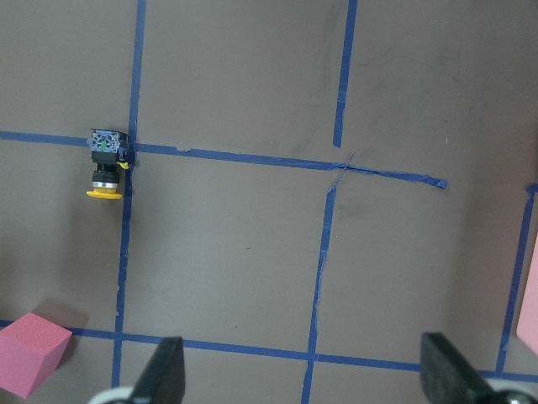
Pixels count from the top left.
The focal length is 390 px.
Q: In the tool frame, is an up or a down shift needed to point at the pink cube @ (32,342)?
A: down
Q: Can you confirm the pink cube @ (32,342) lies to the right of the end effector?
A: no
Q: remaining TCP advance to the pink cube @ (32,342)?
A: 26.5 cm
